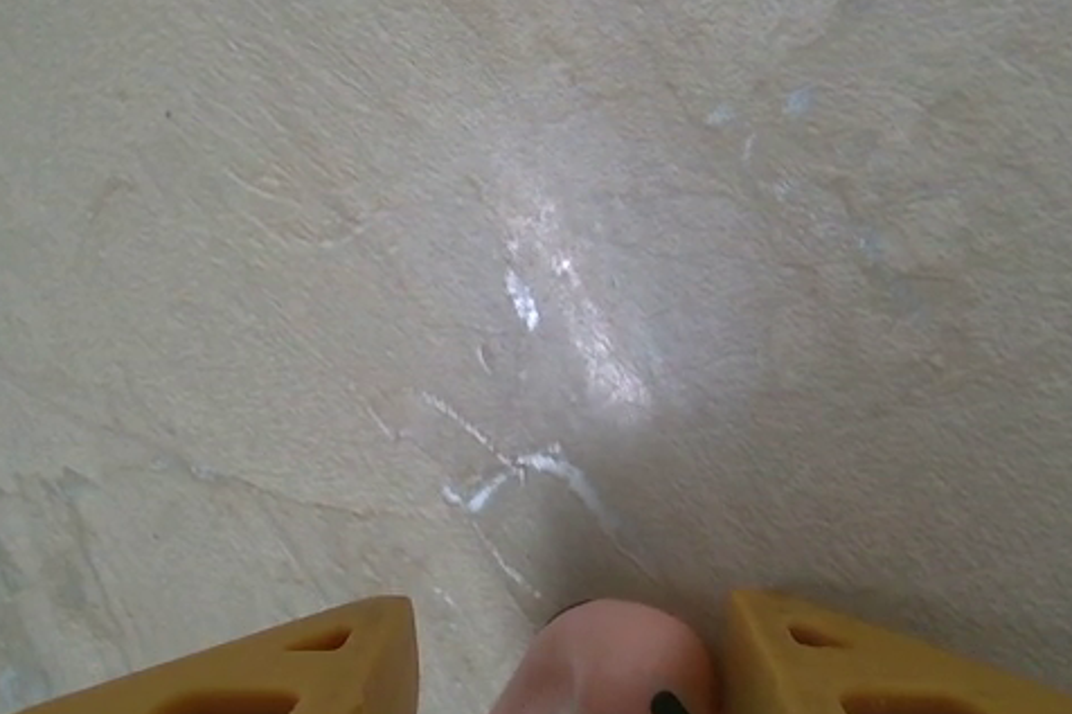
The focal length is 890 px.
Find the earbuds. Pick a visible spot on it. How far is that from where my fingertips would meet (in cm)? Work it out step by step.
Where the fingertips would meet: at (570, 634), depth: about 9.4 cm
Earbuds: at (629, 692), depth: about 8.9 cm
Forward = object depth - fingertip depth = 8.9 - 9.4 = -0.5 cm
Right of the fingertips: about 0.6 cm
Down from the fingertips: about 0.4 cm
Total distance = sqrt(forward^2 + right^2 + down^2) = sqrt((-0.5)^2 + 0.6^2 + 0.4^2) = 0.9 cm
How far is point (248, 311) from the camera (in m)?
0.125
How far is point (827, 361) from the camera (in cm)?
8.8
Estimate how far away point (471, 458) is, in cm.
10.9
